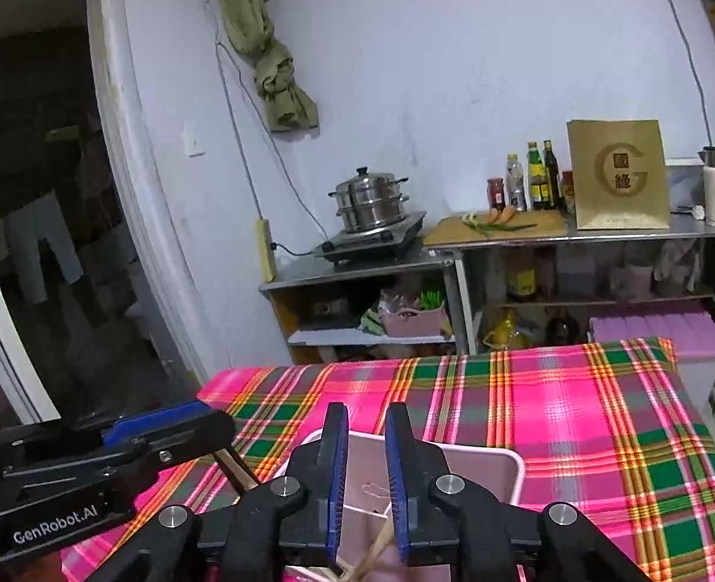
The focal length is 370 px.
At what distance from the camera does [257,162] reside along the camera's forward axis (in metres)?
1.37

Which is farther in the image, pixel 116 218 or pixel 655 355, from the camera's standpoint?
pixel 116 218

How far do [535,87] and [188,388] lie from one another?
218.3 cm

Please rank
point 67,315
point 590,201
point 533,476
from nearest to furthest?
1. point 533,476
2. point 590,201
3. point 67,315

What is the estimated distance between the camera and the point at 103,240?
2.45 meters

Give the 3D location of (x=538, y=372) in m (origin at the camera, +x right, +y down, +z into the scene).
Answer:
(0.242, 0.105, 0.438)

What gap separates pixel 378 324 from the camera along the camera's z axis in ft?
4.25

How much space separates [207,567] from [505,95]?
1.50 metres

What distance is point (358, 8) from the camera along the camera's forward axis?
1229mm

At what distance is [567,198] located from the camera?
45.35 inches

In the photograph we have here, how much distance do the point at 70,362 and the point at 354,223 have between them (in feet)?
8.28

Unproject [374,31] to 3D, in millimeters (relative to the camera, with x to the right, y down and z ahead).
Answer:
(64, -1093, 1257)

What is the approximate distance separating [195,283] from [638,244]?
5.238ft

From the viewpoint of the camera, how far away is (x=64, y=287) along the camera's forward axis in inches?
84.69

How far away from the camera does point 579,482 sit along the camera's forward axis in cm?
26.2

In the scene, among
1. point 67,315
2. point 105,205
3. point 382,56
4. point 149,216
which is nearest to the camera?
point 149,216

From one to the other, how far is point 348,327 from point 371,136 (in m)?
0.81

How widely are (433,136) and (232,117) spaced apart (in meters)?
0.79

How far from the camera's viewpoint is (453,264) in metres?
1.06

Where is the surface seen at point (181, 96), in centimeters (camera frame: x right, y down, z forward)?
(-61.6, -69.7, 105.6)

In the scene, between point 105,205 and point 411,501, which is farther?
point 105,205

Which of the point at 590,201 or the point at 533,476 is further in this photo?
the point at 590,201

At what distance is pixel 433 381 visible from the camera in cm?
49.3
